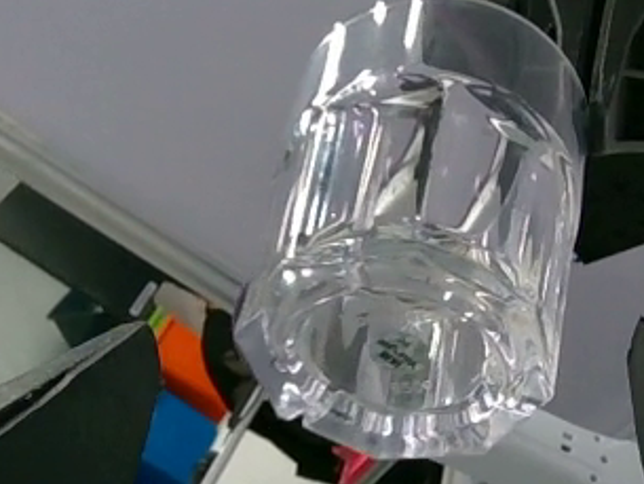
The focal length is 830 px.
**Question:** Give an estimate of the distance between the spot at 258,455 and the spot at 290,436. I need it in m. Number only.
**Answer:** 1.231

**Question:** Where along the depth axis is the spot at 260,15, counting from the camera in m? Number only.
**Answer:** 0.786

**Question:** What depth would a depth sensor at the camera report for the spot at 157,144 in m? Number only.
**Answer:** 0.887

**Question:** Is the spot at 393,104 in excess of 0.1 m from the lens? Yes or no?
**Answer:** Yes.

